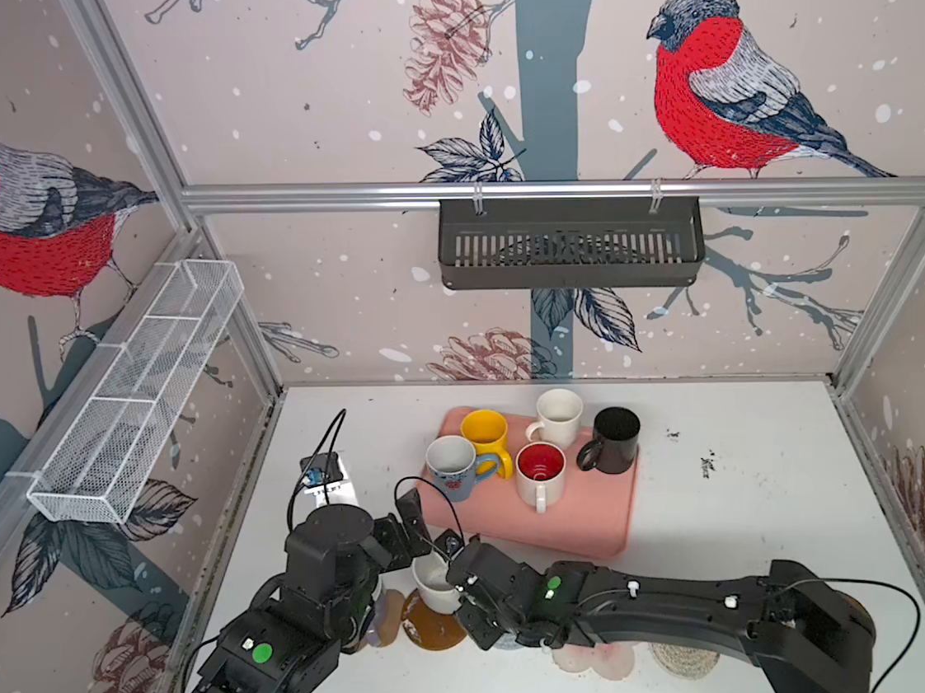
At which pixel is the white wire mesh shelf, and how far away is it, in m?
(97, 470), 0.709 m
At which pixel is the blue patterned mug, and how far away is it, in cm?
(453, 486), 98.4 cm
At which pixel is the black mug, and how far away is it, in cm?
(612, 447), 104.3 cm
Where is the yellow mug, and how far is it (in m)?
(488, 429), 1.059 m
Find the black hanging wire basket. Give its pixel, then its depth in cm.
(485, 245), 96.3 cm
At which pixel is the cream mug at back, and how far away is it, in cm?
(559, 410), 109.7 cm
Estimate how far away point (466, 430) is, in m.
1.033
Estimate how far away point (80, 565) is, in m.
0.759
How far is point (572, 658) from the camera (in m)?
0.875
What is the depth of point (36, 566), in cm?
69.5
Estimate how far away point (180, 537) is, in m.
0.966
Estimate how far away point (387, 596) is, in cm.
91.3
